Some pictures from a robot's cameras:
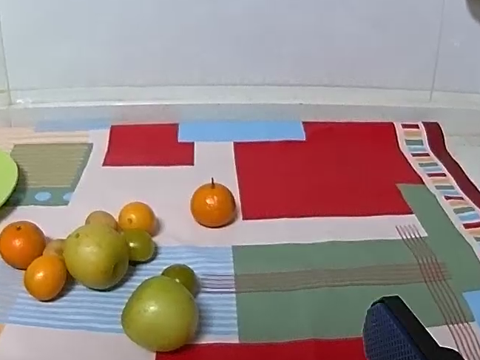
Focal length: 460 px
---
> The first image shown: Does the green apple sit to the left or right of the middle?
left
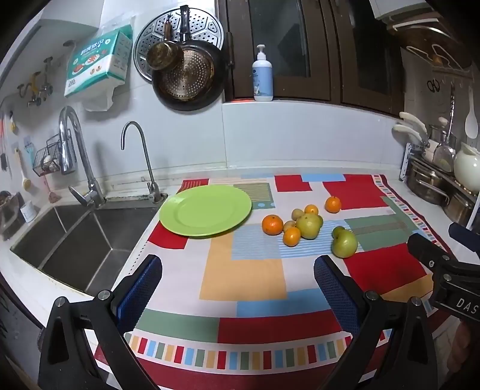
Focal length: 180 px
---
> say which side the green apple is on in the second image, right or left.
right
